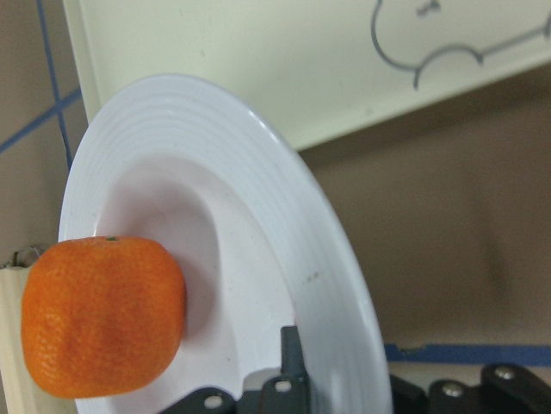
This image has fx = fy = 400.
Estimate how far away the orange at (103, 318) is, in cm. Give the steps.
Actual span ~ 6.4 cm
Edge pixels: (103, 237), (103, 395)
Apparent span = 395 - 237 = 158 px
Depth = focal length * actual span / apparent span = 400 * 6.4 / 158 = 16.2 cm
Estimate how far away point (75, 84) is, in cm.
37.4
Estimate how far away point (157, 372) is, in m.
0.171
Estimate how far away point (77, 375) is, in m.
0.148
